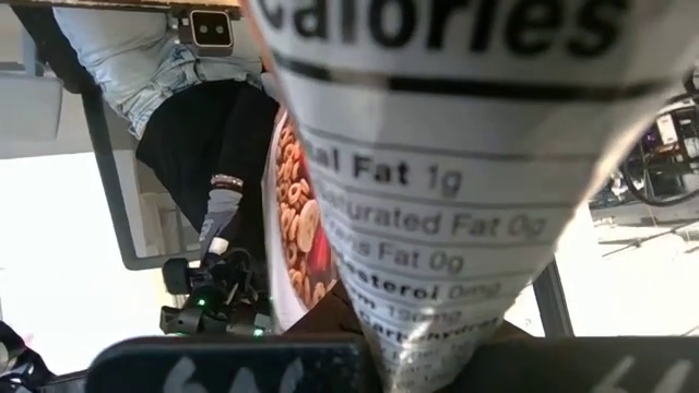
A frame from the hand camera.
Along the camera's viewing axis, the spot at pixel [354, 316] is 0.065 m out.
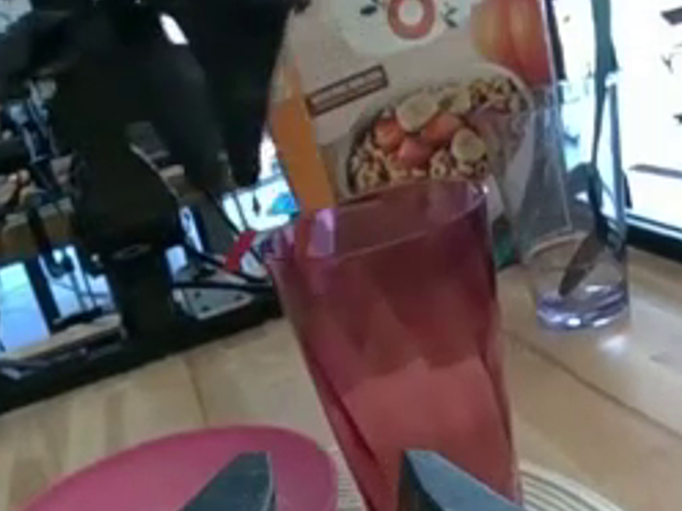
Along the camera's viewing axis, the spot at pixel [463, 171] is 0.693 m out.
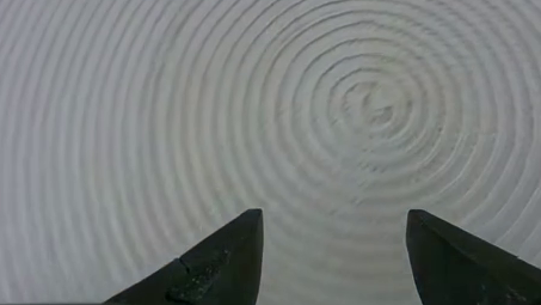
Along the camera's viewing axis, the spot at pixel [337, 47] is 0.138 m out.
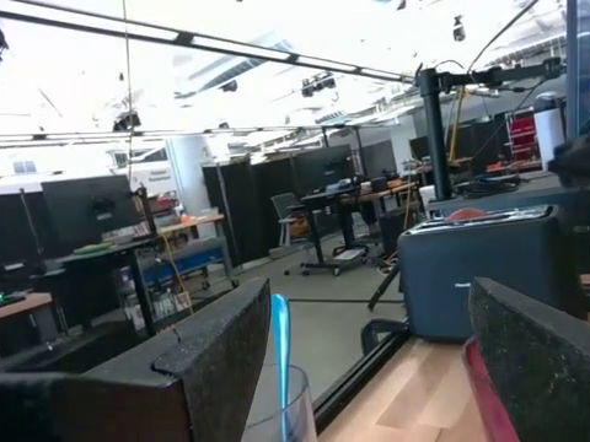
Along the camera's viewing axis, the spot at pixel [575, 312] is 0.473 m out.
